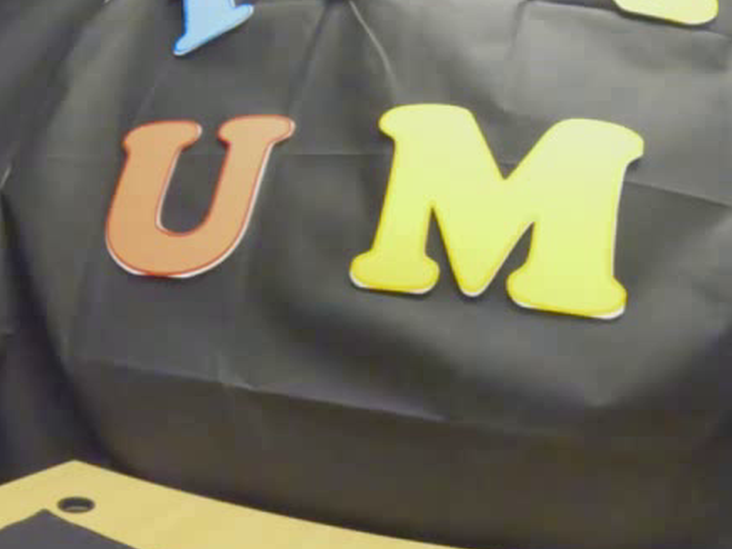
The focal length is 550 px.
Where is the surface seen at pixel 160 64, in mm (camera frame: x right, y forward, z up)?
(-381, 857, 448)

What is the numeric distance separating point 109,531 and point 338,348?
404mm

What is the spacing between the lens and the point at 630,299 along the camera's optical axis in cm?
60.7

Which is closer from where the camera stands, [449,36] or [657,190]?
[657,190]

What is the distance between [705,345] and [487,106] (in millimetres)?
474

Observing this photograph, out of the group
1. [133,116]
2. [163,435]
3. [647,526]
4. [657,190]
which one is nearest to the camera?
[647,526]

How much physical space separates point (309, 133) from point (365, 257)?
0.245 m

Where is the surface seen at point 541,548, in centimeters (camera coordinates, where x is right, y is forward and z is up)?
(22.3, 58.6, -40.1)

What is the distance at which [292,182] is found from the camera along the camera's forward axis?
0.770 metres

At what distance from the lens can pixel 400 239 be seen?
70.6 centimetres

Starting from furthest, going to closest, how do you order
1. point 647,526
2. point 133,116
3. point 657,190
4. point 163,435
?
point 133,116 > point 163,435 > point 657,190 > point 647,526

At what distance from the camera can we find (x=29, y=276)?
77.7cm

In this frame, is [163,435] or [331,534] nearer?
[331,534]

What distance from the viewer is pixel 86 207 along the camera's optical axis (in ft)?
2.644

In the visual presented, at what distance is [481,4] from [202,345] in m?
0.746

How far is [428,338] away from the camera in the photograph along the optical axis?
0.658m

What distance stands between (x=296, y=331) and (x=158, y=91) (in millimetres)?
551

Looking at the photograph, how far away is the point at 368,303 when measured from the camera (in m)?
0.694

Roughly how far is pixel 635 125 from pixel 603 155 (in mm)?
87

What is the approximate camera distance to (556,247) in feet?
2.128

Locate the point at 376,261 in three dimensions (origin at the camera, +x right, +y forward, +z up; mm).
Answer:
(14, 707, 20)

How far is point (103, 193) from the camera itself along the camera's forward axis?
0.820 m

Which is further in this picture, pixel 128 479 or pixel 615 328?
pixel 128 479
